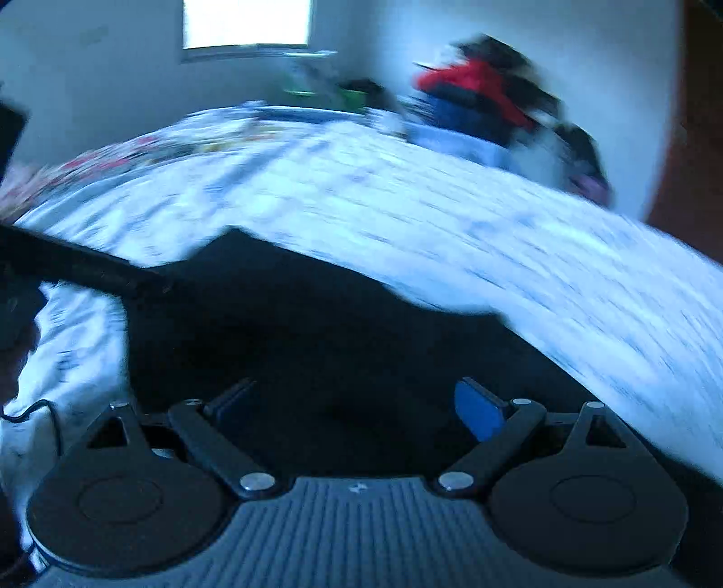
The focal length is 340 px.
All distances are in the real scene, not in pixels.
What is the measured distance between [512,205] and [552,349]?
13.43 inches

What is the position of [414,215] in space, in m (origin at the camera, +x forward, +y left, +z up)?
(0.422, -0.072, 0.116)

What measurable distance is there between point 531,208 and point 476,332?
37.6cm

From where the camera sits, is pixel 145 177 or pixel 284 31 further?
pixel 284 31

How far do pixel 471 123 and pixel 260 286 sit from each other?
1.758 m

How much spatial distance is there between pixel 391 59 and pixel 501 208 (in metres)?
2.682

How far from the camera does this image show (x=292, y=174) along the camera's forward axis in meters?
0.536

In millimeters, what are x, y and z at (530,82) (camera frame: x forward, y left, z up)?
(1627, -1121, 1449)

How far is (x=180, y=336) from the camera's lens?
226 mm

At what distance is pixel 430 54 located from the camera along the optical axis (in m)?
2.098

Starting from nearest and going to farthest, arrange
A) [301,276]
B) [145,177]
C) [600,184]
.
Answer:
1. [301,276]
2. [145,177]
3. [600,184]

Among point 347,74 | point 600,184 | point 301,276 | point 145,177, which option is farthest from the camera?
point 347,74

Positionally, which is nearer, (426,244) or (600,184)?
(426,244)

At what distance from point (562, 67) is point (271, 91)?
83.46 inches

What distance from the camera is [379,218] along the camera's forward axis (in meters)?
0.407

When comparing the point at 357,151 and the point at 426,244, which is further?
the point at 357,151

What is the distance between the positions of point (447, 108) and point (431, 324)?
5.864 feet

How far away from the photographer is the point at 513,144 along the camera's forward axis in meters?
1.691

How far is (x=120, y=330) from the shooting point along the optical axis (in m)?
0.228

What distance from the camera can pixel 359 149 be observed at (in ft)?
2.316

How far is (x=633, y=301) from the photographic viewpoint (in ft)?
0.984

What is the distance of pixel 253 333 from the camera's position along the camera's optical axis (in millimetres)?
236

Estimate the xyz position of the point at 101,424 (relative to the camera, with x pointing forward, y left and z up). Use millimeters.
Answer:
(65, 67, -31)
